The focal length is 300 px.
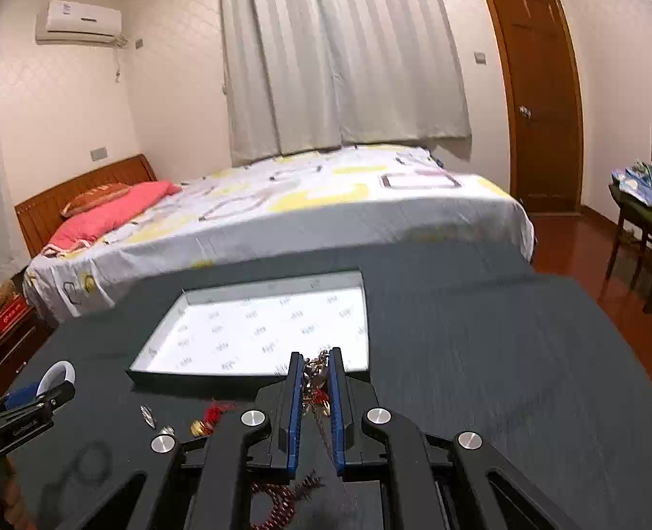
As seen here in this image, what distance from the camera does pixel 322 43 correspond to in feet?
5.014

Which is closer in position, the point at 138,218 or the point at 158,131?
the point at 138,218

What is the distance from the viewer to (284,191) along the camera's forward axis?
93.0 cm

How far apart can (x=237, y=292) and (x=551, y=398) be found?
1.577 feet

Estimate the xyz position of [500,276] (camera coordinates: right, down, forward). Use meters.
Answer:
(0.286, 0.014, 0.421)

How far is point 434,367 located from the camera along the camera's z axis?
297 mm

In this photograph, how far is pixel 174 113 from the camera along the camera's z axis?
6.164ft

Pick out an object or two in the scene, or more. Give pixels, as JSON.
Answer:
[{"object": "beaded chain", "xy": [318, 378]}]

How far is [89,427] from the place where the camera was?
0.844 feet

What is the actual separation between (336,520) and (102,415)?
1.116 ft

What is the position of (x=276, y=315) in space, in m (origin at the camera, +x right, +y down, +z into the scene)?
(-0.075, 0.076, 0.434)

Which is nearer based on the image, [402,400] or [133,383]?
[402,400]

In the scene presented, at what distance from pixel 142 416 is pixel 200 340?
153 mm

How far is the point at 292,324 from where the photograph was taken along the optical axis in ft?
1.342

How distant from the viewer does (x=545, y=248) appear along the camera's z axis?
1483 millimetres

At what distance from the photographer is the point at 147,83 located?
1747 millimetres

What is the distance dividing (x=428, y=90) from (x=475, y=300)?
1.773m

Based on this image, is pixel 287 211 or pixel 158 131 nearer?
pixel 287 211
